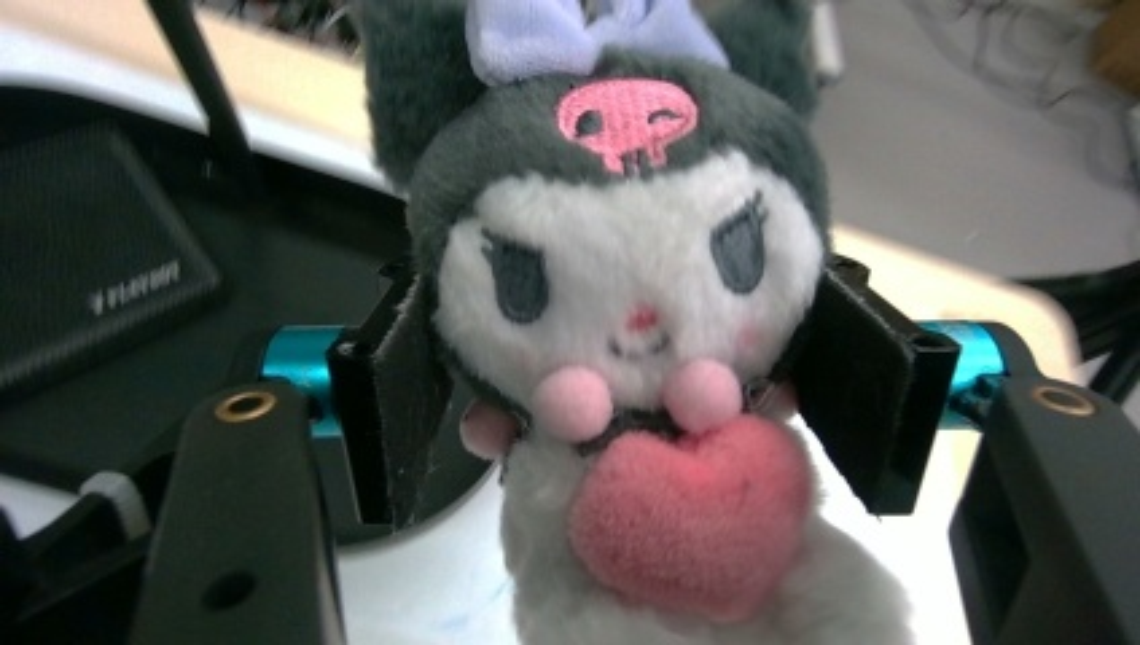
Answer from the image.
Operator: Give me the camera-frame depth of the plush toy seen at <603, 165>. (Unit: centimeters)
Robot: Maybe 8.4 cm.
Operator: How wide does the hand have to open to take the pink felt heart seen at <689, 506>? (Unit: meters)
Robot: It measures about 0.029 m.
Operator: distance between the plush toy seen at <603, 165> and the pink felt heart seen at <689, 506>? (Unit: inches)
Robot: 1.9 in
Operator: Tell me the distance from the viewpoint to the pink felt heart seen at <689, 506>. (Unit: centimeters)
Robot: 7.3 cm.
